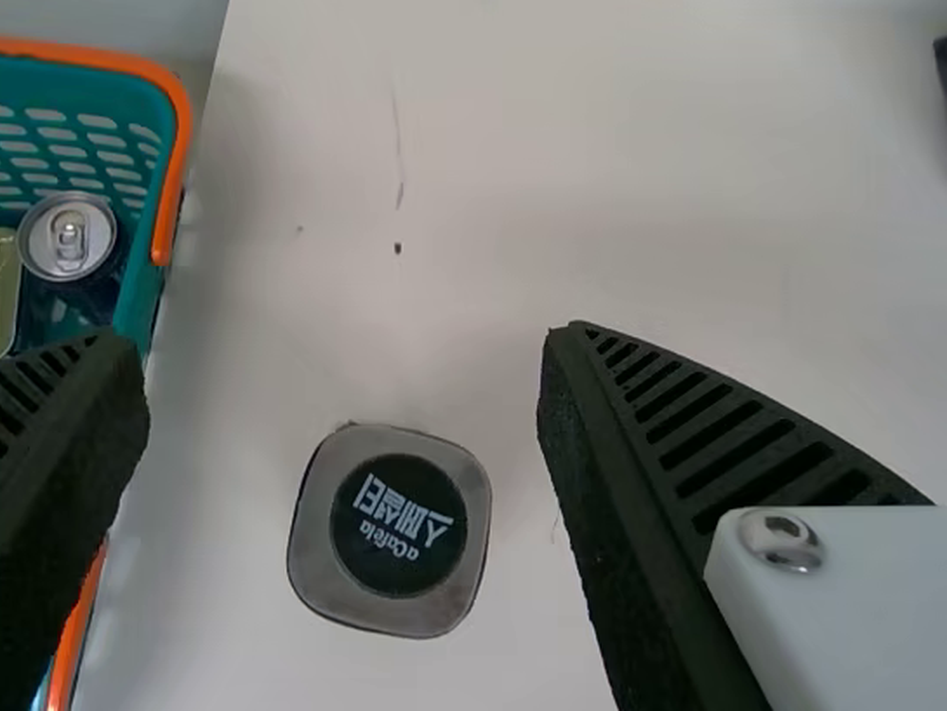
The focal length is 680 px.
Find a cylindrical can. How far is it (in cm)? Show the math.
Position in the image: (68, 237)
Edge pixels: (69, 192), (69, 305)
Apparent size = 305 - 192 = 113 px
True size ≈ 6.5 cm
Depth = focal length × true size / apparent size = 680 × 6.5 / 113 = 39.1 cm
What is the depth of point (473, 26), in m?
0.46
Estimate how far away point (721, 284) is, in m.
0.40
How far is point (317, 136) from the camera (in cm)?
42.3
